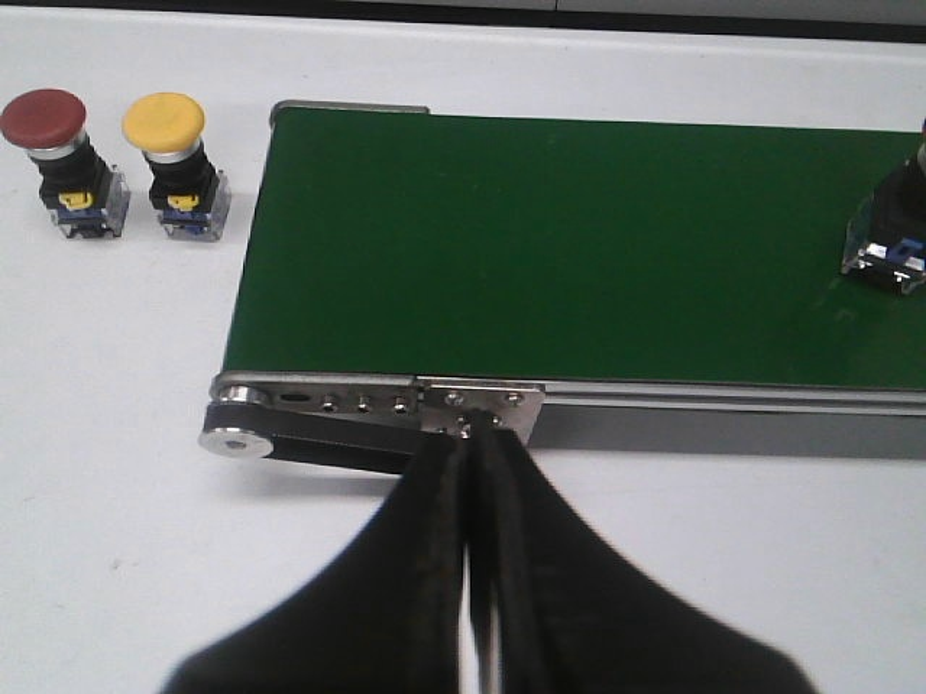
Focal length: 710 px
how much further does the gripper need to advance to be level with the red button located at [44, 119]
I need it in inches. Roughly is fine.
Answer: 10 inches
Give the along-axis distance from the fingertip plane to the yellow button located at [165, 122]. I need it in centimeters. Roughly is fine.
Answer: 26 centimeters
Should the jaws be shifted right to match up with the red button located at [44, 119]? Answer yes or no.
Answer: No
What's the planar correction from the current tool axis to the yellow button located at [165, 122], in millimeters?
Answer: Left 139 millimeters, up 39 millimeters
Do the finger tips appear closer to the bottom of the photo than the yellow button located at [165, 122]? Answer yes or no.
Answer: Yes
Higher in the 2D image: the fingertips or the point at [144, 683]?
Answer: The fingertips
